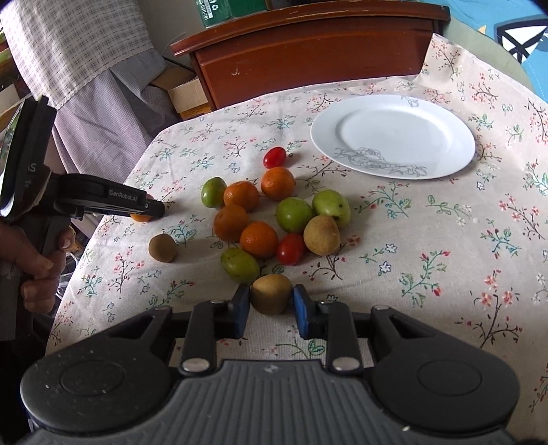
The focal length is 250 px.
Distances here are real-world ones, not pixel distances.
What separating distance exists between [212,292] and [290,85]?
0.389m

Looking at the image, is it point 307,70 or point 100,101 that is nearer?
point 307,70

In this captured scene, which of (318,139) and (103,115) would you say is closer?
(318,139)

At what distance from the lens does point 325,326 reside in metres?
0.092

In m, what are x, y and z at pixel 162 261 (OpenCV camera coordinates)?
(-0.102, 0.030, 0.224)

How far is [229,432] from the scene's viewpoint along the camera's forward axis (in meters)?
0.036

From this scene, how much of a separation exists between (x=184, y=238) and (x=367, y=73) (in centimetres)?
40.8

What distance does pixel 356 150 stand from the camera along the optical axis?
26.2cm

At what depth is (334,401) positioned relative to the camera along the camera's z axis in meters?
0.044

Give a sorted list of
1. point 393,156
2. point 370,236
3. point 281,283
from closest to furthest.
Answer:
point 281,283, point 370,236, point 393,156

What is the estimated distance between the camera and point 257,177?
277 millimetres

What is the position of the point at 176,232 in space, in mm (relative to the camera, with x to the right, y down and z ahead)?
(-98, 3, 253)

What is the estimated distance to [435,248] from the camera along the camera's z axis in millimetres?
166

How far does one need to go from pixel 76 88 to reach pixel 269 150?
53.6 cm

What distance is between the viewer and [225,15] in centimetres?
30.3

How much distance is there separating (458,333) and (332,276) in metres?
0.101

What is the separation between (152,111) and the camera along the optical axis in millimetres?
549
